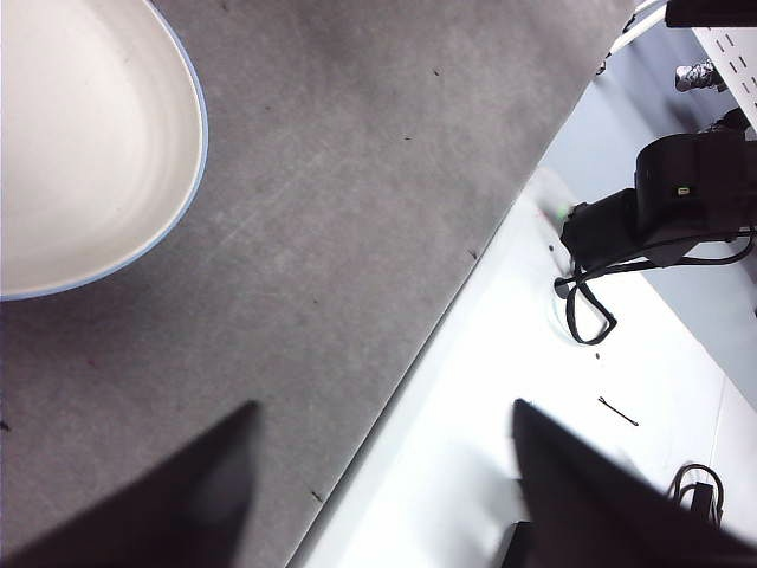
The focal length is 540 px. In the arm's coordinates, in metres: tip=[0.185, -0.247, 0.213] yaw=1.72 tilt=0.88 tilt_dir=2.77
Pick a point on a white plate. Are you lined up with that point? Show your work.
White plate: pixel (107, 123)
Going straight down, the gripper lands at: (196, 463)
Error right in the picture: about -0.071 m
Error up in the picture: about 0.164 m
Picture right, in the arm's axes = (cos(yaw), sin(yaw)) = (cos(1.72), sin(1.72)) = (-0.149, 0.989)
Picture up, in the arm's axes = (-sin(yaw), cos(yaw)) = (-0.989, -0.149)
Move = error right * picture right + error up * picture up = -0.071 * (-0.149, 0.989) + 0.164 * (-0.989, -0.149) = (-0.152, -0.095) m
Target = tip + move = (0.185, -0.247) + (-0.152, -0.095) = (0.033, -0.342) m
Length of the move = sqrt((-0.152)^2 + (-0.095)^2) = 0.179 m
Lined up (within 0.02 m)? 0.179 >= 0.02, so no
